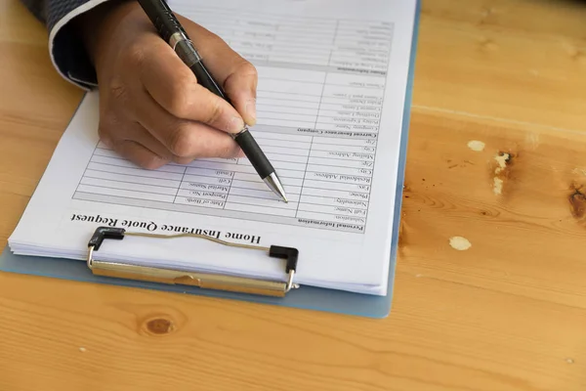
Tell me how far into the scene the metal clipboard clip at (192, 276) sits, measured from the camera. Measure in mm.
Approx. 530mm
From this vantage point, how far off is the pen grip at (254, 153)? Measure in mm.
Approx. 560mm
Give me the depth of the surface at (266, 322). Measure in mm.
Approx. 520mm
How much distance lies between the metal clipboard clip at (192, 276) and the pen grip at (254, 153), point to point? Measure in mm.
Approx. 82mm
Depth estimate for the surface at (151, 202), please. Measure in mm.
Approx. 562mm
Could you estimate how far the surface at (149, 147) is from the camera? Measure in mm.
Approx. 578mm
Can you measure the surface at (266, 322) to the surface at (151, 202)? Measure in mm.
Approx. 103mm
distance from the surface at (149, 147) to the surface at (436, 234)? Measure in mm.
Approx. 179mm
